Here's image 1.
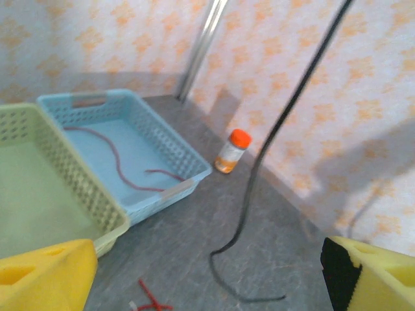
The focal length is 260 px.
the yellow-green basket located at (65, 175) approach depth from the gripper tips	12.0 inches
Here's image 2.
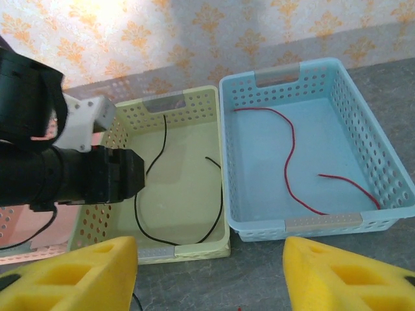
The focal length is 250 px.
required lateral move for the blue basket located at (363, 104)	Right
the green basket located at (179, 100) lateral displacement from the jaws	Left: 2.3 inches
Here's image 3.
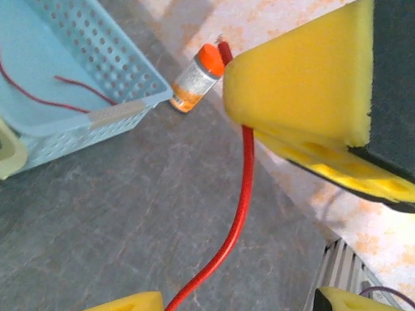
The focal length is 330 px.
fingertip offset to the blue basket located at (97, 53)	Left: 7.3 inches, up: 1.5 inches and forward: 15.2 inches
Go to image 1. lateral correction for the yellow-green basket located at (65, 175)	Left
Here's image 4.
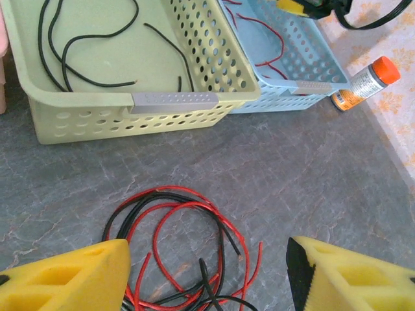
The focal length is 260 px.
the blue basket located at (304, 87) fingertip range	10.9 inches
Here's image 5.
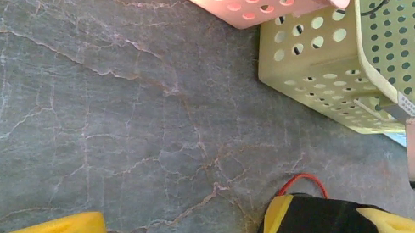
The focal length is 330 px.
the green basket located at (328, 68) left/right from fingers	Right: 2.6 inches
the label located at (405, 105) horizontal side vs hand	Right
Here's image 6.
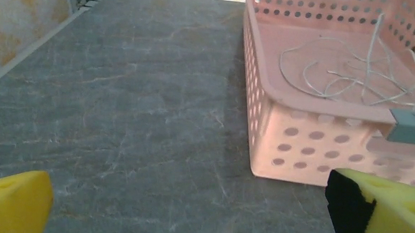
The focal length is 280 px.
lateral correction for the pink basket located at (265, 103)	Right: 1.8 inches
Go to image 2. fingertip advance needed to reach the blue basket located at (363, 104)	11.4 inches
